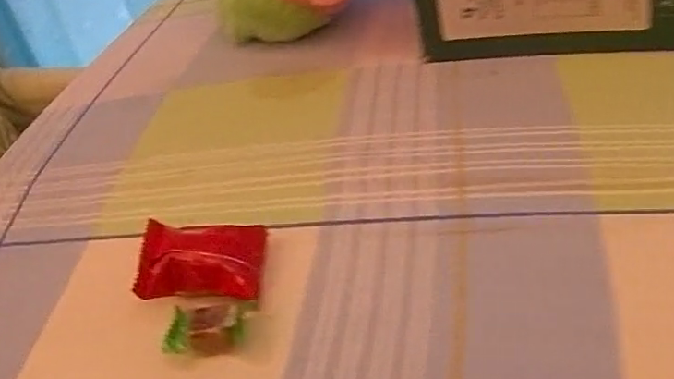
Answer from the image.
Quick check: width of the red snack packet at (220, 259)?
3.5 cm
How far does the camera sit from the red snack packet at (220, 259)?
34.0 cm
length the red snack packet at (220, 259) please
6.4 cm
